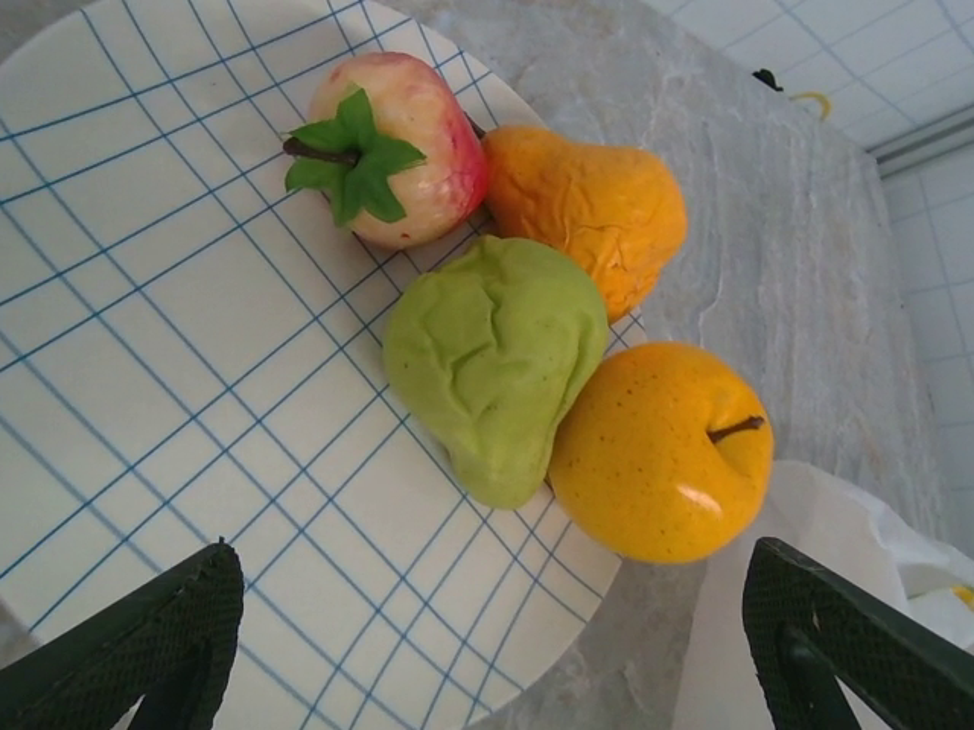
Going to the red apple at (393, 148) after the yellow apple at (661, 452), would the gripper head right or left?
Options: left | right
Answer: left
With the camera looking straight north, which compass direction, west or east, leads from the green pear at (490, 358) toward the yellow apple at (661, 452)?
Options: east | west
Answer: east
